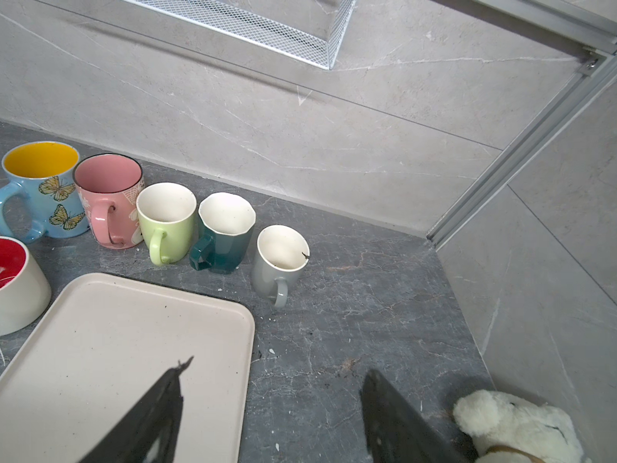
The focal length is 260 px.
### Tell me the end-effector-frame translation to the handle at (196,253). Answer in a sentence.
In the gripper's own frame, the offset from the fingertips to the handle at (196,253) is 11.1 cm to the left, 9.3 cm down and 23.9 cm forward.

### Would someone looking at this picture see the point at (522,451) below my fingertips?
Yes.

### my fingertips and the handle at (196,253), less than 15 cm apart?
no

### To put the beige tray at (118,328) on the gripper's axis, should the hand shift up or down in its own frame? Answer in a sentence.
In gripper coordinates, the vertical direction toward the beige tray at (118,328) is down.

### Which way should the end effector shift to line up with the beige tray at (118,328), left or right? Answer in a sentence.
Relative to the end effector, the beige tray falls on the left.

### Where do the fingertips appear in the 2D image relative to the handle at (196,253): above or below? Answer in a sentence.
In the 2D image, the fingertips are below the handle at (196,253).

